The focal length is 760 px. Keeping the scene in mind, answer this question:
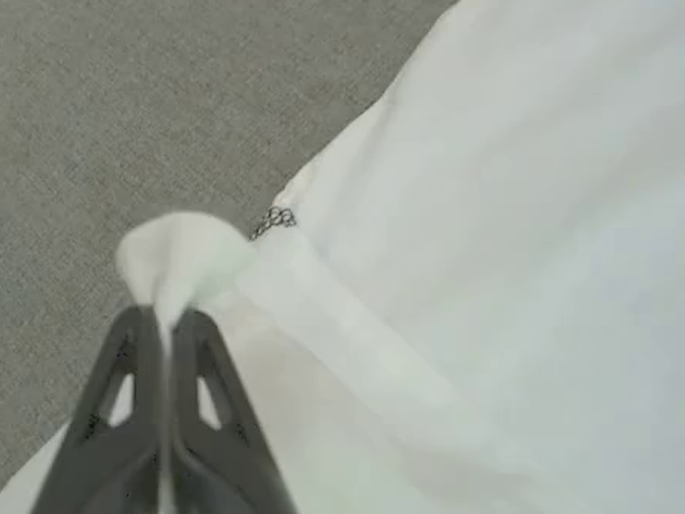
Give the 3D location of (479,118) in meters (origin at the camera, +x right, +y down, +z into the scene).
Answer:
(0.034, -0.035, 0.209)

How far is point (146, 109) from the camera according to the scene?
234mm

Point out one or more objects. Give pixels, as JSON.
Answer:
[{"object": "pinched cloth", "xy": [179, 260]}]

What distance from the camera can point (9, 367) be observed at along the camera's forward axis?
0.654 ft

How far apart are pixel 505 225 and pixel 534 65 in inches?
1.90

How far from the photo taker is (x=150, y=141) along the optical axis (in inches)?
8.95

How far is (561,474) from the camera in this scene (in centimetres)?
16.8

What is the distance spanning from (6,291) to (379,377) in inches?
4.45

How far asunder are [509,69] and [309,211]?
64 mm

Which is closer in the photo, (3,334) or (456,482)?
(456,482)

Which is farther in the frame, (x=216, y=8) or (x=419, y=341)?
(x=216, y=8)

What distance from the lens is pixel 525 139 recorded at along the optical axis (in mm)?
204

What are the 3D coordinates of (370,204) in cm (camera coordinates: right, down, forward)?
(0.7, -1.3, 20.1)

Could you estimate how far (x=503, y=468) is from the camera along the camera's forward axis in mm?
169

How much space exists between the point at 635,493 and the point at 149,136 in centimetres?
15.5

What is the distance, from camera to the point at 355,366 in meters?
0.18

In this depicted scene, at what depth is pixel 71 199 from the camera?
22.3 centimetres

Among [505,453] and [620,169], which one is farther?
[620,169]
